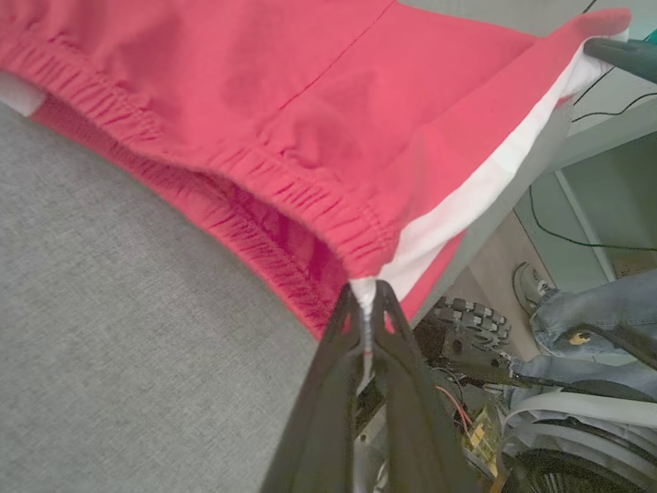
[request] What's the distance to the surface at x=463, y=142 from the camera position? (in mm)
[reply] 174 millimeters or so.
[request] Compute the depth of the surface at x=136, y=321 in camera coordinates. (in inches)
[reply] 6.6 inches.
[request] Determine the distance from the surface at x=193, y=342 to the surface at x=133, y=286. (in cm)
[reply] Somewhere around 4.0 centimeters.
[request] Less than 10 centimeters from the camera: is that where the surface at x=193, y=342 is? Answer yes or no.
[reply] no
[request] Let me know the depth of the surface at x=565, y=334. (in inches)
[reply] Maybe 28.5 inches.
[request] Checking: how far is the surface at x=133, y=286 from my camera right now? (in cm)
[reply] Roughly 16.9 centimeters.
